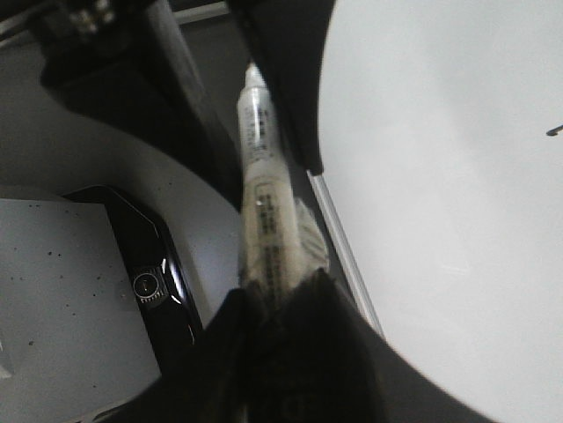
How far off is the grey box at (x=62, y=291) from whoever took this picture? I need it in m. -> Its depth is about 0.644 m.
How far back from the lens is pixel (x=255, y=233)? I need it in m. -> Somewhere near 0.124 m.
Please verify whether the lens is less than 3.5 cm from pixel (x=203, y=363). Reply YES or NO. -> NO
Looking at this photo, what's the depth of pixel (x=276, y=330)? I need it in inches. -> About 3.5 in from the camera.
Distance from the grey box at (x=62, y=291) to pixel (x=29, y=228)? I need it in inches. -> That's roughly 4.0 in.
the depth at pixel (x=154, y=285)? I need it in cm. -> Around 92.0 cm.
